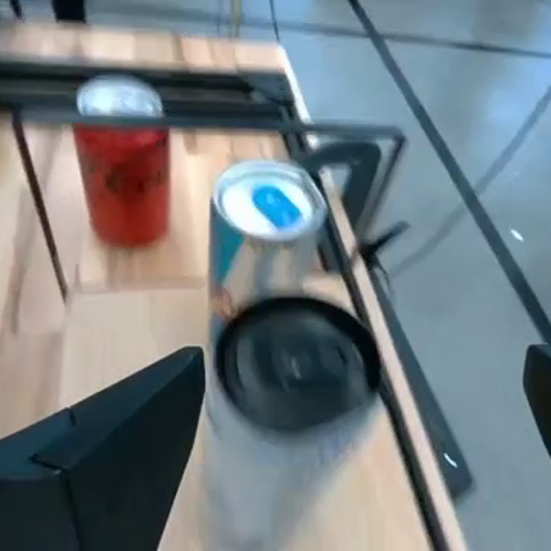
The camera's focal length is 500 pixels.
[request] How do I get my jaws over to the black-topped can located at x=291, y=397? Need all three directions. I need it in cm.
[reply] left by 2.1, down by 3.1 and forward by 3.3
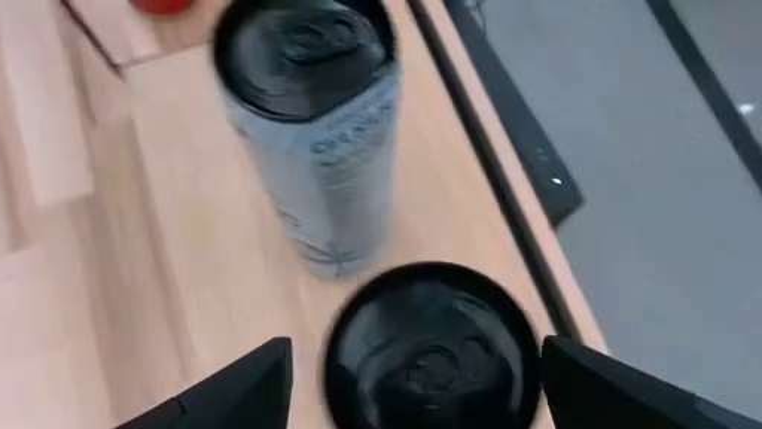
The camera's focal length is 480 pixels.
[request] How do I get my jaws over to the black-topped can located at x=302, y=52? Need all three directions. I need it in cm.
[reply] left by 3.3, up by 6.6 and forward by 5.7
